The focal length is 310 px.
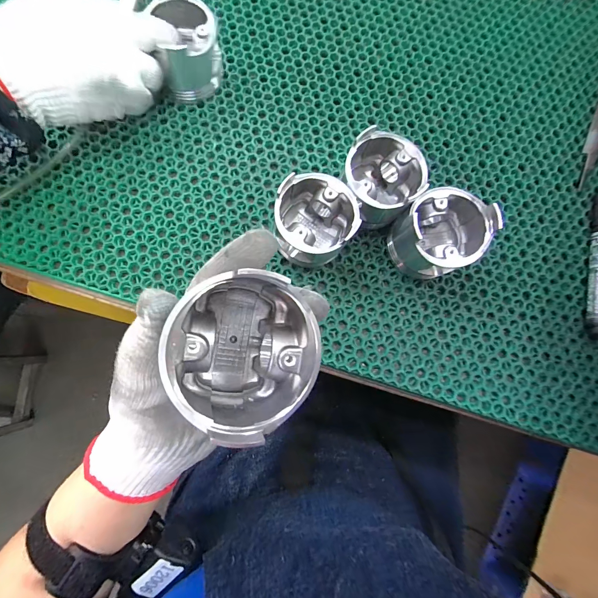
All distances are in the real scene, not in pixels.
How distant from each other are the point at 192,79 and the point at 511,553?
1256 millimetres

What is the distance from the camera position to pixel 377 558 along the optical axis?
20.4 cm

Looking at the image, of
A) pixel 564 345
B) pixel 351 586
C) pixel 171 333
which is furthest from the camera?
pixel 564 345

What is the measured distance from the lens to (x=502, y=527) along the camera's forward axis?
35.46 inches

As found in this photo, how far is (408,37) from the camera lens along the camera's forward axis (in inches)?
14.16

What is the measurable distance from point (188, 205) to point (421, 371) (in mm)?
278

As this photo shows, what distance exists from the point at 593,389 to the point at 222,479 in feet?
1.25

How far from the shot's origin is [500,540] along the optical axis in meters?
0.88

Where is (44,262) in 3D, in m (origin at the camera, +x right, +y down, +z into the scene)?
(-0.244, -0.034, 0.275)

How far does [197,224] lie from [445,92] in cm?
30.1

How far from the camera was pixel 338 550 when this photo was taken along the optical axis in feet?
0.65

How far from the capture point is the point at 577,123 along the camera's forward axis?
358mm

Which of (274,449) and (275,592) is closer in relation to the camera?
(275,592)

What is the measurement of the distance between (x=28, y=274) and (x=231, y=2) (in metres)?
0.36

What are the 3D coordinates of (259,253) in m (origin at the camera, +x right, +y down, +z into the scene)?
(-0.023, -0.024, 0.167)

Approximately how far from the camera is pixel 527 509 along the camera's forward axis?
89.2cm

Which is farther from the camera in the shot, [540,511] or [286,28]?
[540,511]

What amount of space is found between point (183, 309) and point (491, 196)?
13.38 inches

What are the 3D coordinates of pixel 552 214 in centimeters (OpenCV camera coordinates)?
(25.0, -8.3, 33.7)

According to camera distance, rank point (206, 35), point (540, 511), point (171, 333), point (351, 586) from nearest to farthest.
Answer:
1. point (171, 333)
2. point (351, 586)
3. point (206, 35)
4. point (540, 511)

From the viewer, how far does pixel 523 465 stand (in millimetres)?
900

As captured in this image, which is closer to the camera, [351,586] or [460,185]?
[351,586]

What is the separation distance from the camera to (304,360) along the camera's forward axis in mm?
143
